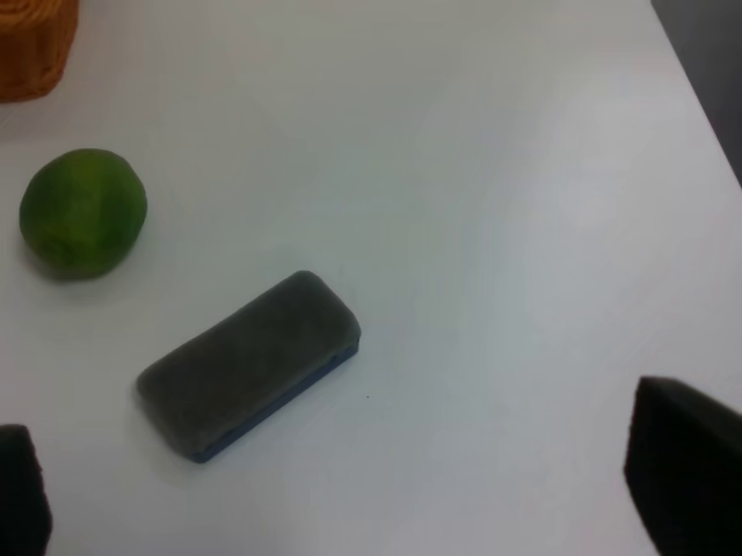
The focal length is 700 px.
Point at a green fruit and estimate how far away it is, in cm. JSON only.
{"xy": [81, 211], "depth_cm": 31.0}
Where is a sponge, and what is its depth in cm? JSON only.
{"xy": [248, 360], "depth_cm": 30.6}
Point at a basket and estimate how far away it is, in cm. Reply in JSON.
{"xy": [35, 48], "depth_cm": 35.3}
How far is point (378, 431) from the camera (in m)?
0.317
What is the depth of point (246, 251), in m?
0.353
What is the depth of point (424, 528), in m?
0.301
